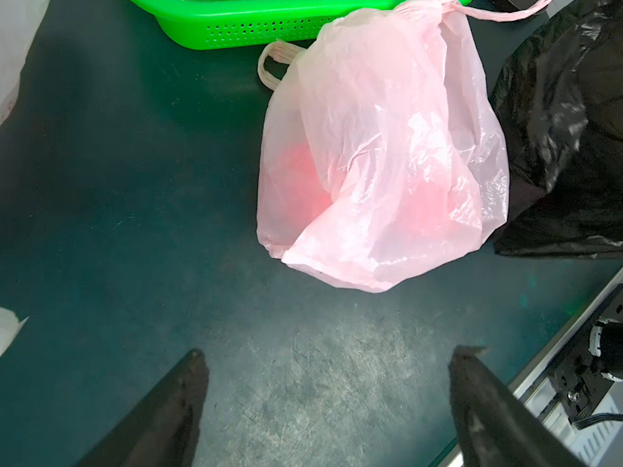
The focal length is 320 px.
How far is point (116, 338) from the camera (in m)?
0.250
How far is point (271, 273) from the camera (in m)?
0.300
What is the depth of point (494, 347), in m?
0.367
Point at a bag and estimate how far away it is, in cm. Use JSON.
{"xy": [383, 172], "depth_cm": 21.5}
